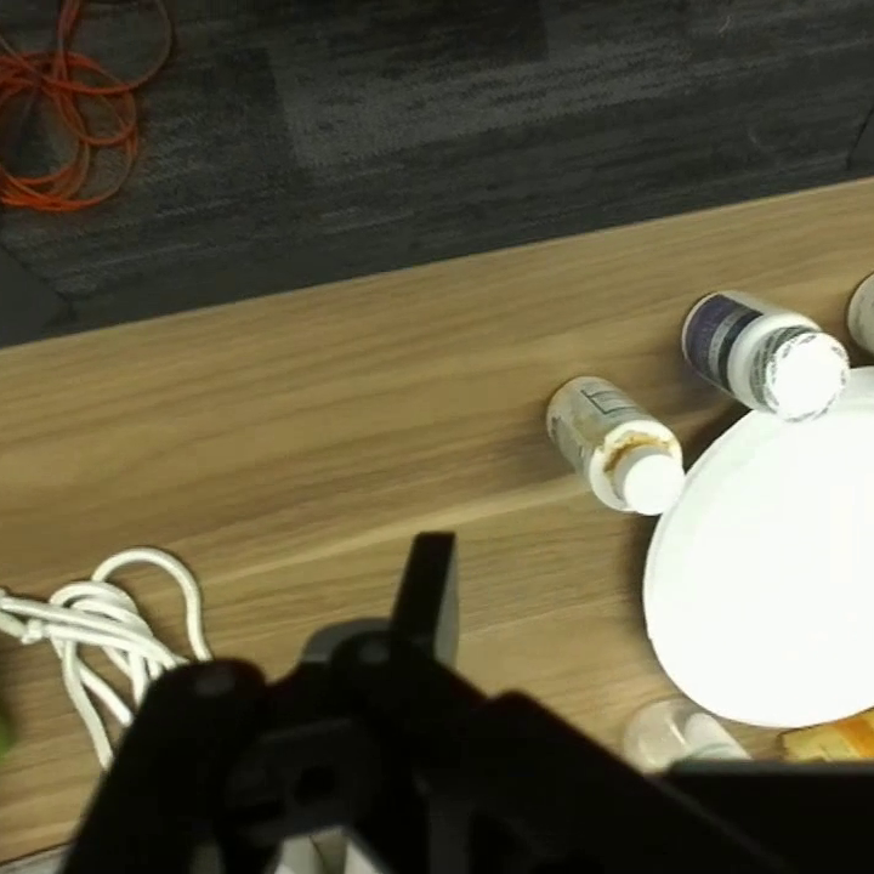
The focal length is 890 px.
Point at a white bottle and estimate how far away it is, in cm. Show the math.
Position in the image: (620, 450)
Endpoints: (585, 477), (649, 414)
Apparent size = √((649 - 585)² + (477 - 414)²) = 90 px
Physical size ≈ 3.8 cm
Depth = focal length × physical size / apparent size = 890 × 3.8 / 90 = 37.6 cm
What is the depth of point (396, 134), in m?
1.434
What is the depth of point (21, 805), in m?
0.452
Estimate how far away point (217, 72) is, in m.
1.348
